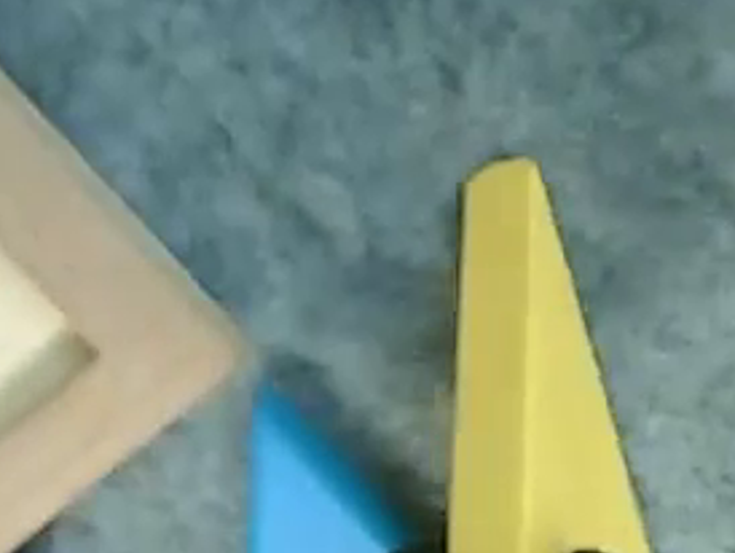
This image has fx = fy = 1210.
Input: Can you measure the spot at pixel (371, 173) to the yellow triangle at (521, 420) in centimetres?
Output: 3 centimeters
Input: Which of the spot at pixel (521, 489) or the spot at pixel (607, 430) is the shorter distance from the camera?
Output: Looks like the spot at pixel (521, 489).
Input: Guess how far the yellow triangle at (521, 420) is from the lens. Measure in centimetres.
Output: Maybe 12 centimeters.
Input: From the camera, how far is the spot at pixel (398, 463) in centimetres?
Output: Roughly 14 centimeters from the viewpoint.
